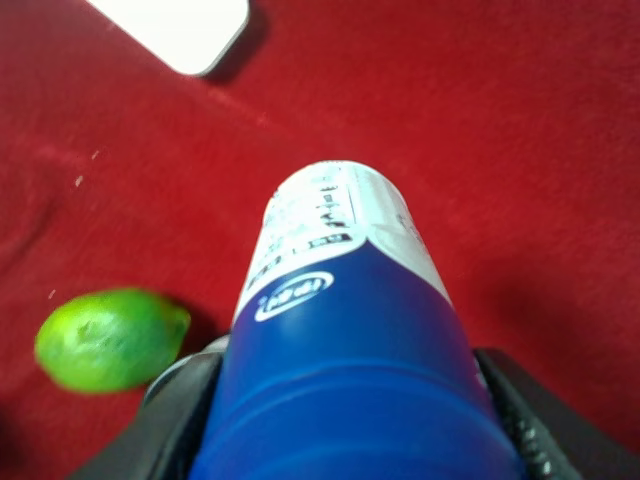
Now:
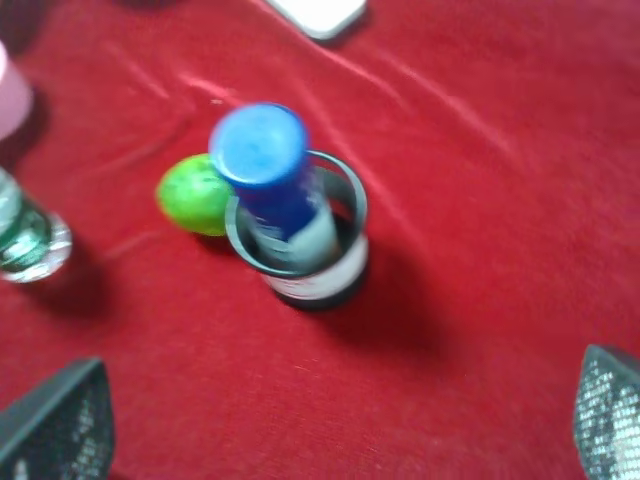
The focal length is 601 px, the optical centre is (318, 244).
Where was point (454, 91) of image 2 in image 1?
[387, 139]
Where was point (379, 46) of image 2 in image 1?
[282, 75]
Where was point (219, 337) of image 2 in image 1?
out of view
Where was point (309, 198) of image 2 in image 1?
out of view
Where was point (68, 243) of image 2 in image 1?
out of view
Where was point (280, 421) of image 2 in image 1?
out of view
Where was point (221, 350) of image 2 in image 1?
out of view
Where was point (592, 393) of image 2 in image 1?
on the gripper
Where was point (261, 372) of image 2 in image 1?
out of view
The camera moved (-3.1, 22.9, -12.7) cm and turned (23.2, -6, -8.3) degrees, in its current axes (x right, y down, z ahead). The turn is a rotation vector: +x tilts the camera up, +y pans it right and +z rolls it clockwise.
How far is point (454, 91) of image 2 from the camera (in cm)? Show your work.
In image 1: (387, 139)
Lens distortion: small
Without the rotation = (387, 139) rotated by (-23.2, 6, 8.3) degrees = (451, 402)
Parallax in y = 402 - 91 = 311 px
Pixels from centre = 402 - 244 = 158 px
Depth = (focal length * move down - pixels from centre * move ahead) / parallax = (601 * 22.9 - 158 * (-12.7)) / 311 = (13762.9 - (-2006.6)) / 311 = 15769.5 / 311 = 50.7 cm
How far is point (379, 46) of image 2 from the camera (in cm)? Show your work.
In image 1: (282, 75)
Lens distortion: small
Without the rotation = (282, 75) rotated by (-23.2, 6, 8.3) degrees = (352, 324)
Parallax in y = 324 - 46 = 278 px
Pixels from centre = 324 - 244 = 80 px
Depth = (focal length * move down - pixels from centre * move ahead) / parallax = (601 * 22.9 - 80 * (-12.7)) / 278 = (13762.9 - (-1016)) / 278 = 14778.9 / 278 = 53.2 cm
